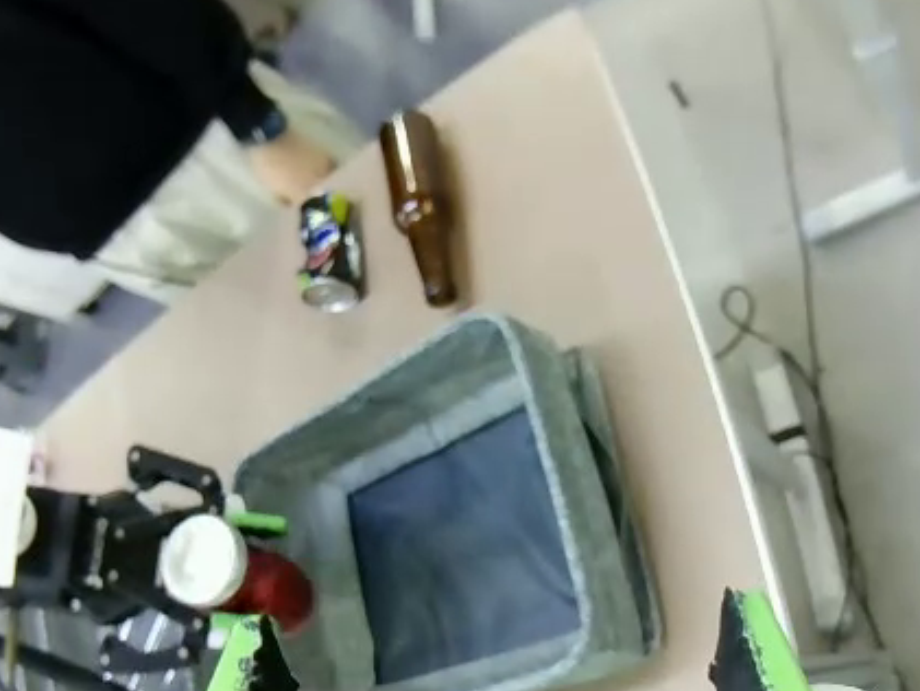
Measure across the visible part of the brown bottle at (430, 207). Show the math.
Physical size ≈ 4.9 cm
Opposite edges: (393, 214), (451, 204)
Size in pixels = sqrt((451 - 393)^2 + (214 - 204)^2) = 59 px
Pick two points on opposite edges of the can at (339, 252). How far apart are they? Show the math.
Physical size ≈ 5.0 cm
Opposite edges: (307, 252), (361, 252)
Size in pixels = 361 - 307 = 54 px
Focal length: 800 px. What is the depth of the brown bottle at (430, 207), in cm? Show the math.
Distance = focal length * physical size / size in pixels = 800 * 4.9 / 59 = 66.4 cm
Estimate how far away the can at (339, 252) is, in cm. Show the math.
Distance = focal length * physical size / size in pixels = 800 * 5.0 / 54 = 74.1 cm
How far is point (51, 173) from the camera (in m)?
0.83
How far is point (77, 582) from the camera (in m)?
0.41
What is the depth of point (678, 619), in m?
0.47
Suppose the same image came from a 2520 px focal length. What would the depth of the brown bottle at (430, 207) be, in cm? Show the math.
Distance = focal length * physical size / size in pixels = 2520 * 4.9 / 59 = 209.3 cm
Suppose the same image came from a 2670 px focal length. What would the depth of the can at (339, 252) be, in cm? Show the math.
Distance = focal length * physical size / size in pixels = 2670 * 5.0 / 54 = 247.2 cm
